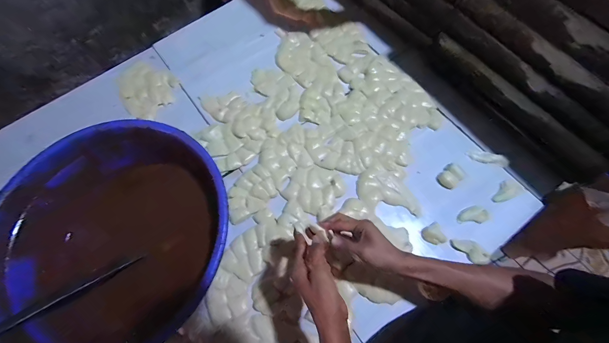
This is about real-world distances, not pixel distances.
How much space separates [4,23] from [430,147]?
134.6 cm

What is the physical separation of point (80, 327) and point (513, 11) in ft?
3.214

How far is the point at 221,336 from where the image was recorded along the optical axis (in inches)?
19.42

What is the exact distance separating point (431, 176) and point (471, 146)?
0.449 ft

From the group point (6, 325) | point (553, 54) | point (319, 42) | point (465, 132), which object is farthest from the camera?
point (319, 42)

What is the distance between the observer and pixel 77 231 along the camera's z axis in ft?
1.749

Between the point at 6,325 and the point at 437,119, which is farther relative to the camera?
the point at 437,119

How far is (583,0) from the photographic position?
391mm

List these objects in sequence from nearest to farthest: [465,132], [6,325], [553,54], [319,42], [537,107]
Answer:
[6,325] < [553,54] < [537,107] < [465,132] < [319,42]

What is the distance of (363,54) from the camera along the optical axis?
73.5cm

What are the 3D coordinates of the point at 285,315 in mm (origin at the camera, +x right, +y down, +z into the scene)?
(-38, 281, 503)

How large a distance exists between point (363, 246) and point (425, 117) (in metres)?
0.441

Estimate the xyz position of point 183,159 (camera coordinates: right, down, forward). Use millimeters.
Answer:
(-261, -26, 556)

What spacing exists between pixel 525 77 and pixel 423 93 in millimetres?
209

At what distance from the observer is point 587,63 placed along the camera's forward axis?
0.435 metres

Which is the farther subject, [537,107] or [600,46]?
[537,107]

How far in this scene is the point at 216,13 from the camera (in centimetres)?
81.9

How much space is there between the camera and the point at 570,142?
0.536m

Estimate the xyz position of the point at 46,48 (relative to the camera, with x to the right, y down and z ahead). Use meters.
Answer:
(-0.921, -0.440, 0.918)

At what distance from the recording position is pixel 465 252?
0.538 metres

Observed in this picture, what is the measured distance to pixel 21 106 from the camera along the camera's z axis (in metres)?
0.962

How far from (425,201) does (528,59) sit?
0.342 metres

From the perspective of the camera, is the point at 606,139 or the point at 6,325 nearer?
the point at 6,325
